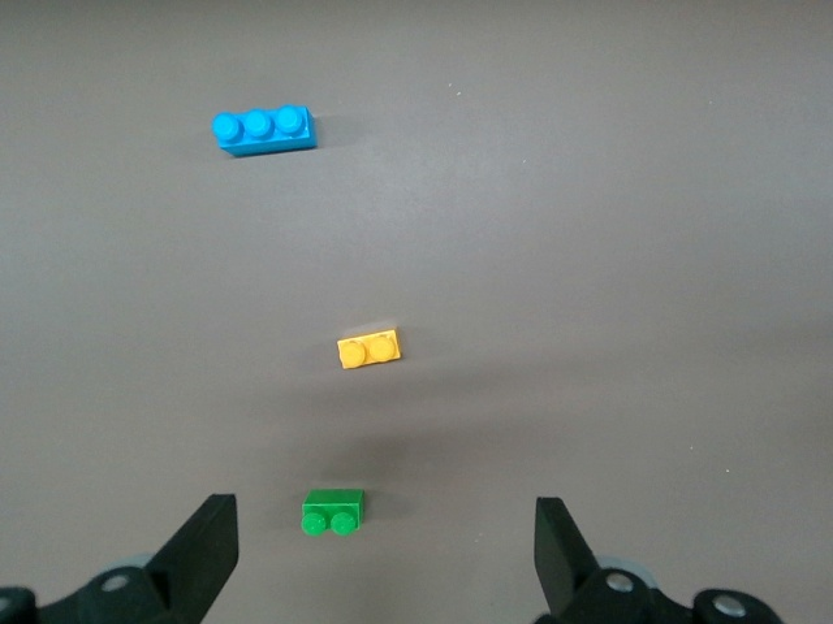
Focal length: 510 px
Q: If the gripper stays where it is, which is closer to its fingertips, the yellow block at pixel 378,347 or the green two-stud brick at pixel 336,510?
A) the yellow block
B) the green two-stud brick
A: A) the yellow block
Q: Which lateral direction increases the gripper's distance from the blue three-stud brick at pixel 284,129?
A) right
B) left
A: A) right
